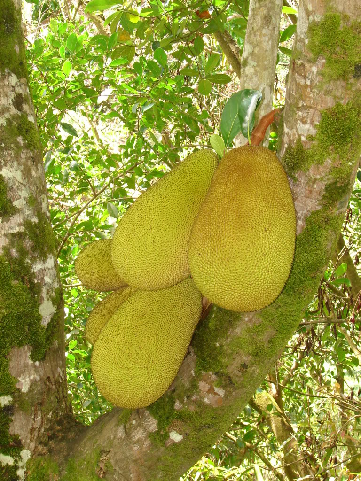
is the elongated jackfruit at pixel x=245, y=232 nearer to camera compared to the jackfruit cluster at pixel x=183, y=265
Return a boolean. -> True
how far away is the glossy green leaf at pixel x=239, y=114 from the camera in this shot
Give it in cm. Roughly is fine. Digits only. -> 162
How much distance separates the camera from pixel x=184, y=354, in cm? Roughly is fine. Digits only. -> 164
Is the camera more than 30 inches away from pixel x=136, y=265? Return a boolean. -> True
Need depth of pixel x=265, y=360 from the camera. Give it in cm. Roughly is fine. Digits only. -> 154
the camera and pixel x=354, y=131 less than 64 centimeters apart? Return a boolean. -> False
